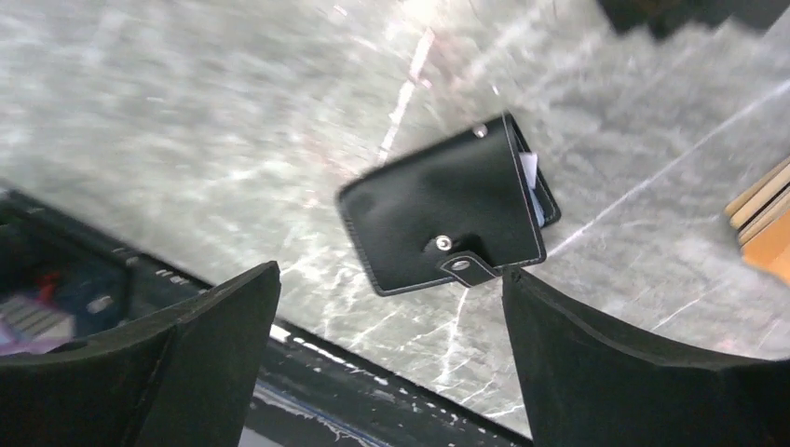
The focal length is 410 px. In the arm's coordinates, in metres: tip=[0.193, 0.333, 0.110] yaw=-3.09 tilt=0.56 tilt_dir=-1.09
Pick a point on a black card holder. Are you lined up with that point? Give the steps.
Black card holder: at (440, 216)
Going straight down, the gripper lands at: (430, 204)
Error right in the image: about 0.006 m
Error up in the image: about -0.007 m
Image right, in the arm's axes = (cos(yaw), sin(yaw)) = (cos(-3.09), sin(-3.09)) = (-0.999, -0.052)
Image up, in the arm's axes = (-sin(yaw), cos(yaw)) = (0.052, -0.999)
Move = error right * image right + error up * image up = 0.006 * (-0.999, -0.052) + (-0.007) * (0.052, -0.999) = (-0.006, 0.007) m
Target = tip + move = (0.193, 0.333) + (-0.006, 0.007) = (0.187, 0.340) m
Length of the move = sqrt((-0.006)^2 + 0.007^2) = 0.009 m
Lined up (within 0.02 m)? 0.009 < 0.02, so yes
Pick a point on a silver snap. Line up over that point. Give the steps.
Silver snap: at (442, 241)
Going straight down, the gripper lands at: (430, 204)
Error right in the image: about 0.008 m
Error up in the image: about -0.021 m
Image right, in the arm's axes = (cos(yaw), sin(yaw)) = (cos(-3.09), sin(-3.09)) = (-0.999, -0.052)
Image up, in the arm's axes = (-sin(yaw), cos(yaw)) = (0.052, -0.999)
Move = error right * image right + error up * image up = 0.008 * (-0.999, -0.052) + (-0.021) * (0.052, -0.999) = (-0.009, 0.021) m
Target = tip + move = (0.193, 0.333) + (-0.009, 0.021) = (0.184, 0.354) m
Length of the move = sqrt((-0.009)^2 + 0.021^2) = 0.023 m
Lined up before moving (within 0.02 m)? 0.023 >= 0.02, so no
